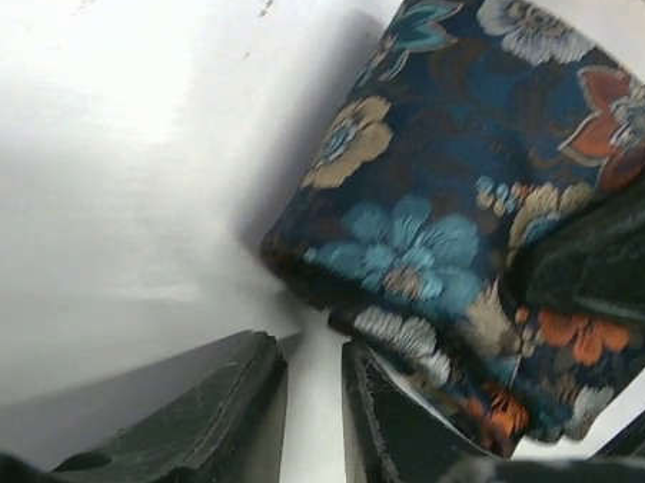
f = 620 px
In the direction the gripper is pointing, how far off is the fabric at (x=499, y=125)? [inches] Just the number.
0.9
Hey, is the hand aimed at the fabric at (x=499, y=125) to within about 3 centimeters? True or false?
false
